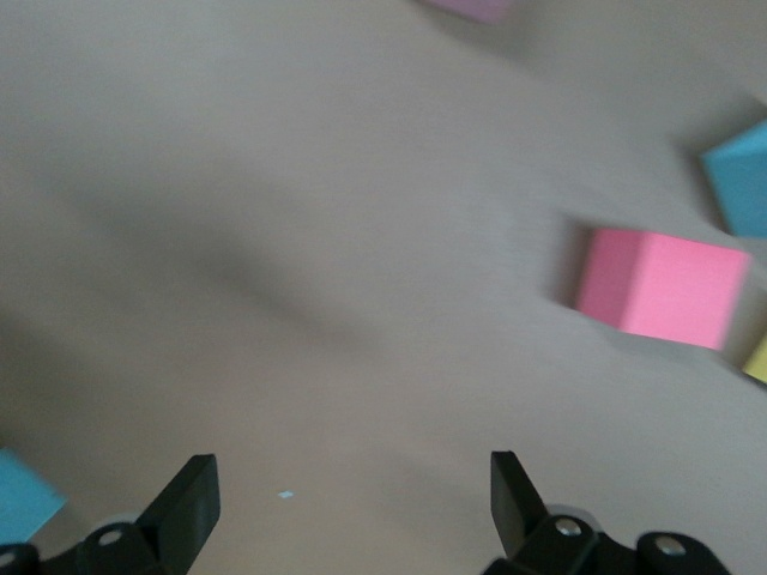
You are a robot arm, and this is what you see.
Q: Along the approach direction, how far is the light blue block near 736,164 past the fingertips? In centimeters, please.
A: 13.5 centimetres
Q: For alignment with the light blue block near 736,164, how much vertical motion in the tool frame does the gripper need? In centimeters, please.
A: up by 12.2 centimetres
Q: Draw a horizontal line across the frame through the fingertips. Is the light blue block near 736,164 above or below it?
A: above
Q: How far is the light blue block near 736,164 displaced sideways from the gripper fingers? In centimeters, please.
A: right by 23.0 centimetres
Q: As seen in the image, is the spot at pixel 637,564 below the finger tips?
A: yes
